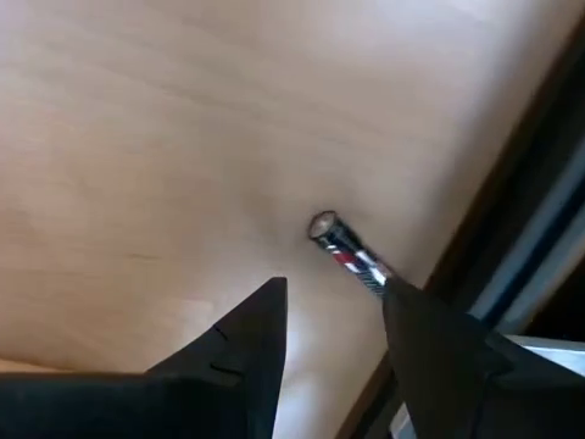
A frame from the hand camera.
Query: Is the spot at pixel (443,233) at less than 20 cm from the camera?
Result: Yes
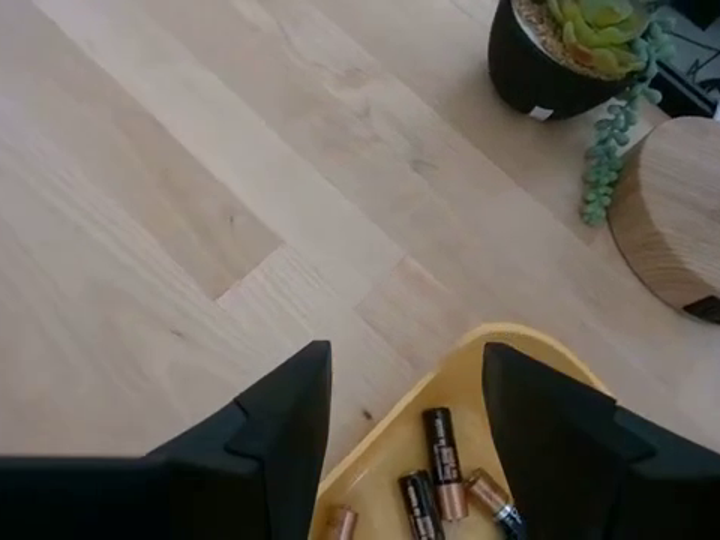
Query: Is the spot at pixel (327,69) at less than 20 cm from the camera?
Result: No
